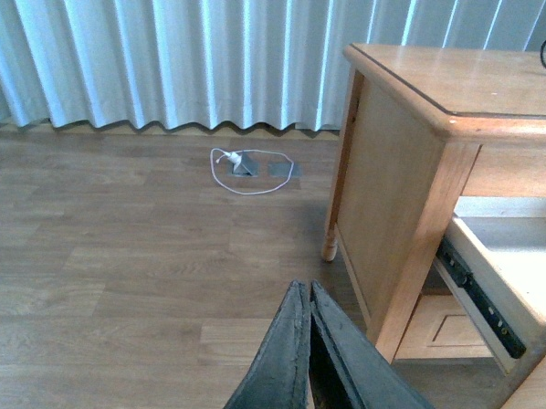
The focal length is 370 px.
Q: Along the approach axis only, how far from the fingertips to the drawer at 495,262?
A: 0.221 m from the fingertips.
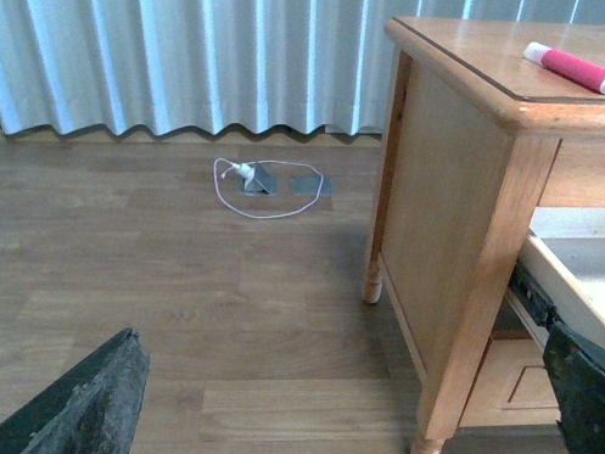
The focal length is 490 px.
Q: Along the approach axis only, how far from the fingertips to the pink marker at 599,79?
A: 0.304 m from the fingertips.
